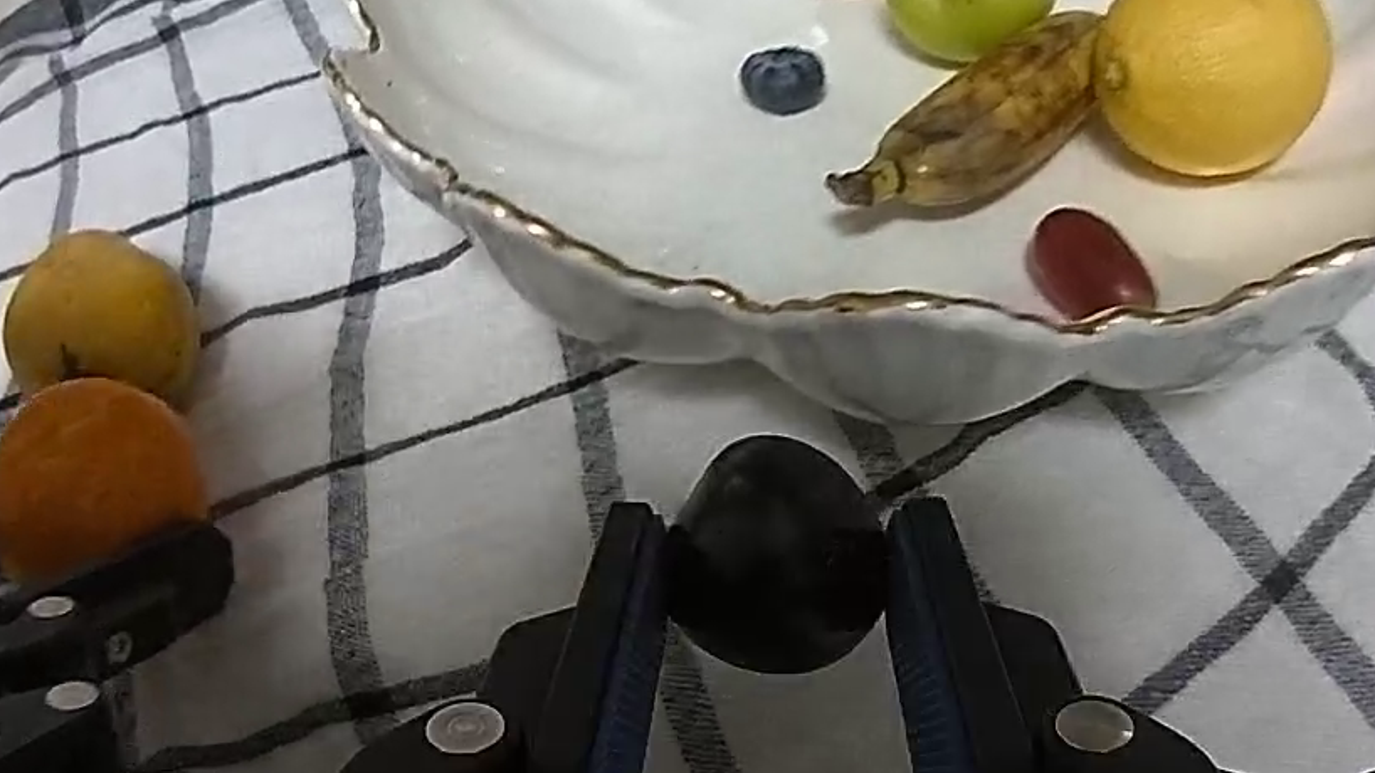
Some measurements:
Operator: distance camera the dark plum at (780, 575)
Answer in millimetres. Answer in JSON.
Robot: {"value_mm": 113}
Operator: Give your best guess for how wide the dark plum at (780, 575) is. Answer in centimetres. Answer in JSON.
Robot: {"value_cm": 3}
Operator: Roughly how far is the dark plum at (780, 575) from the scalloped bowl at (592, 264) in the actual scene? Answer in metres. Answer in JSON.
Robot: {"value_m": 0.05}
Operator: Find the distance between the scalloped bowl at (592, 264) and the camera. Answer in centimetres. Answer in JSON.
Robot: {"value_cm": 15}
